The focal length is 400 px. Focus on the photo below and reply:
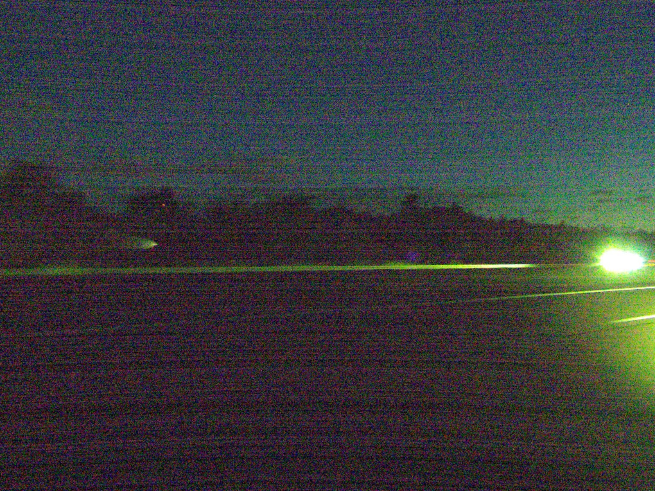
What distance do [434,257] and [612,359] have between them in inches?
1607

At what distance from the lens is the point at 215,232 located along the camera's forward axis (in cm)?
3324

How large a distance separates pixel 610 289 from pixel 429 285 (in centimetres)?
826

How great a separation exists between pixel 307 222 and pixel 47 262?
20.5m

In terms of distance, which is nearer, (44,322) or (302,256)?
(44,322)

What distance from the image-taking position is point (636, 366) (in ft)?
18.3

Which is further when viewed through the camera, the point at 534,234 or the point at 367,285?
the point at 534,234

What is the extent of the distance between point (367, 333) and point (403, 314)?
227 centimetres

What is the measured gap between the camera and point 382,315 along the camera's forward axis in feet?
29.1

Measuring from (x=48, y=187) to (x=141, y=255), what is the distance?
53740 mm

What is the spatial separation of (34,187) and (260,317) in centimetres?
7643

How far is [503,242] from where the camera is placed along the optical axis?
175 feet

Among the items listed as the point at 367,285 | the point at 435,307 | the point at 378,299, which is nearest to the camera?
the point at 435,307

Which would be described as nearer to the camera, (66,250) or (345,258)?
(66,250)

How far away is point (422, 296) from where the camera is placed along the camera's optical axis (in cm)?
1282

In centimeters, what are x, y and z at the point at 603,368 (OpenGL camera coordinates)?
(352, -151, -535)

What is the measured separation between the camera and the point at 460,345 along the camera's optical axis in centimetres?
631

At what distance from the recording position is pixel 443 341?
6.53 m

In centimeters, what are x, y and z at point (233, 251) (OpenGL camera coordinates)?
(-770, -49, -3235)

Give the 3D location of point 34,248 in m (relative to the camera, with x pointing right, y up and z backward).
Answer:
(-18.82, -0.18, -24.91)

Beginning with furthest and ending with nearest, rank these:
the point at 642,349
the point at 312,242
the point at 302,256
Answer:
the point at 312,242 > the point at 302,256 > the point at 642,349

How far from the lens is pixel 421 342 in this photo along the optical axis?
21.3 ft

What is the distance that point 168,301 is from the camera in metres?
9.33
